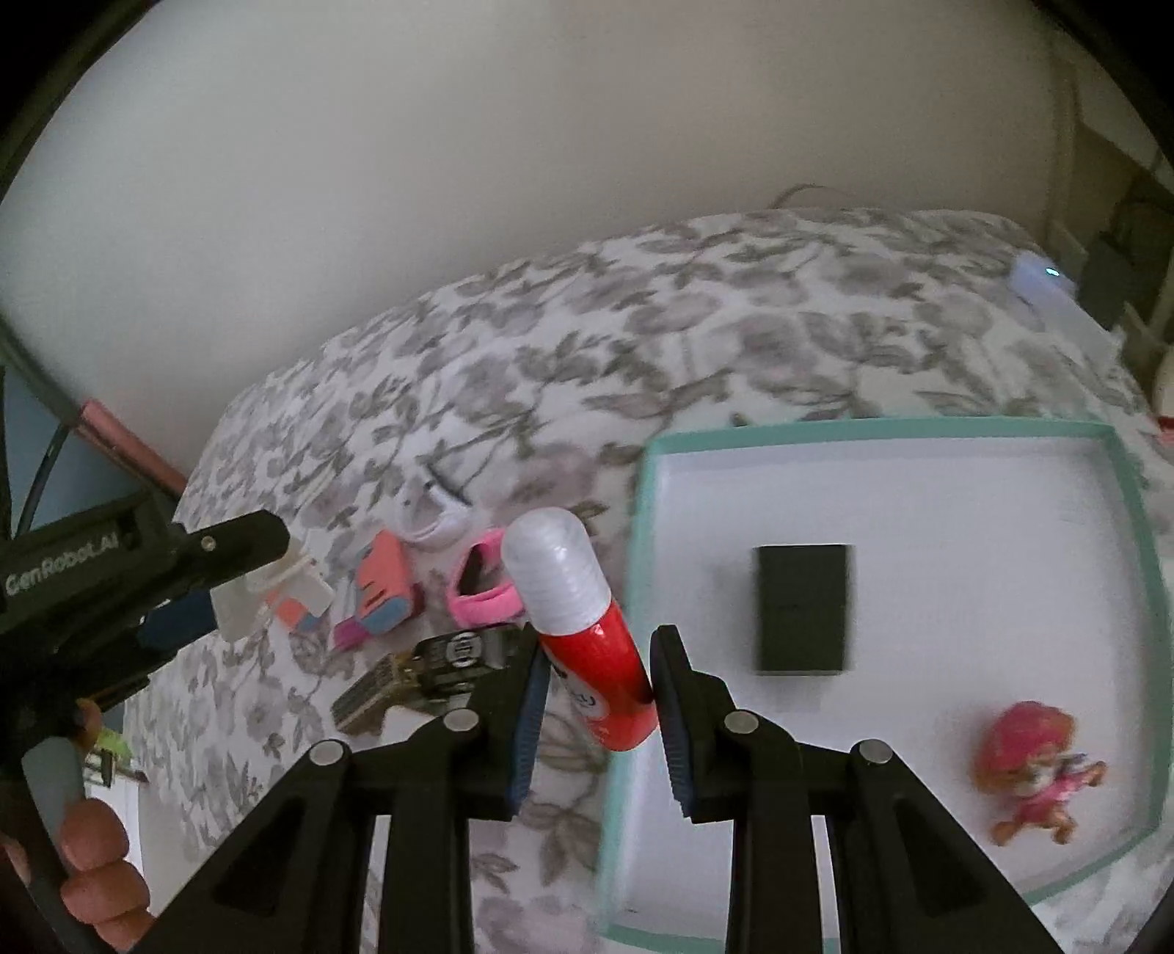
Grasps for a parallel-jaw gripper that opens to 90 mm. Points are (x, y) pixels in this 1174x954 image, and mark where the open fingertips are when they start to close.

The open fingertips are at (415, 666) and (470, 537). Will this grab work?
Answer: No

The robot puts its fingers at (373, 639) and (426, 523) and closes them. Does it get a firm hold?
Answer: Yes

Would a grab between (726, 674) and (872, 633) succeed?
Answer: Yes

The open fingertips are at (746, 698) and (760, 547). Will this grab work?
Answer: Yes

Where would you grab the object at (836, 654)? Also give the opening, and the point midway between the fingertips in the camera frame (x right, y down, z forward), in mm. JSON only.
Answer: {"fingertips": [[729, 620], [867, 619]], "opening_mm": 62, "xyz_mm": [87, 44, 175]}

